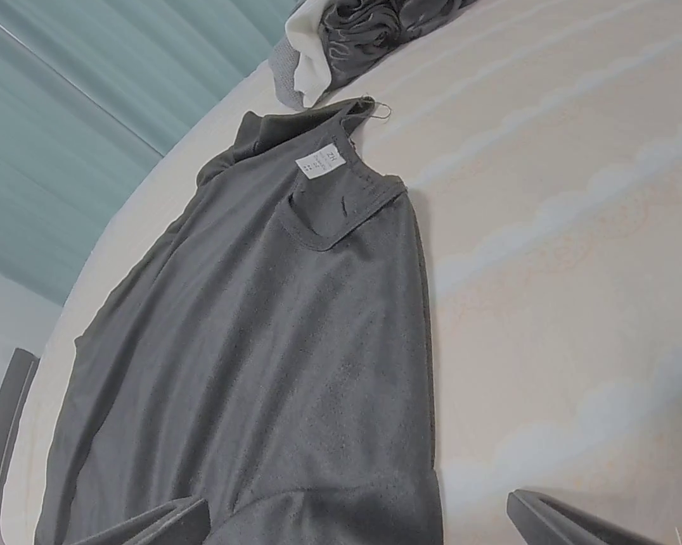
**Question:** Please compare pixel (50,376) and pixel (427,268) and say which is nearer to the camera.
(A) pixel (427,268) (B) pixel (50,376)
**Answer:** (A) pixel (427,268)

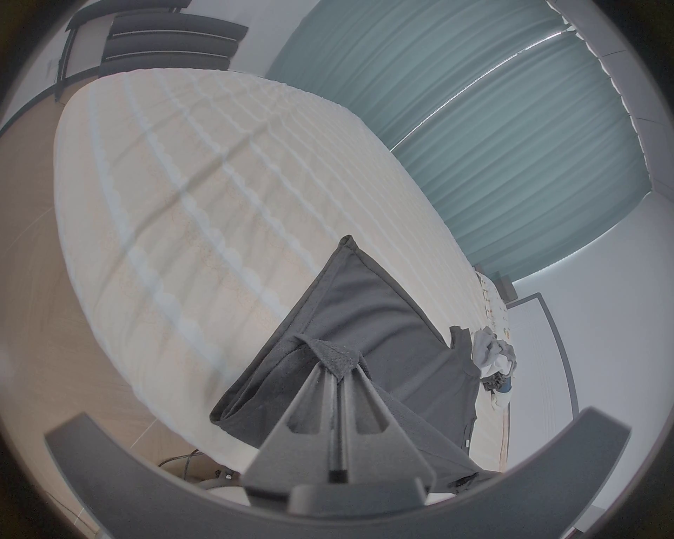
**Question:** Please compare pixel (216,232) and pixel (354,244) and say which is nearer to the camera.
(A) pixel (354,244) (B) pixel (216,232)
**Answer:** (B) pixel (216,232)

